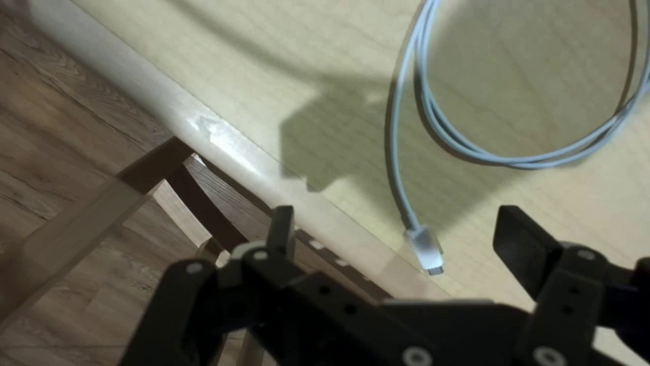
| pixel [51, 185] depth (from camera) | 956mm. |
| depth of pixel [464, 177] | 201mm. |
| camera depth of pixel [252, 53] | 175mm. |
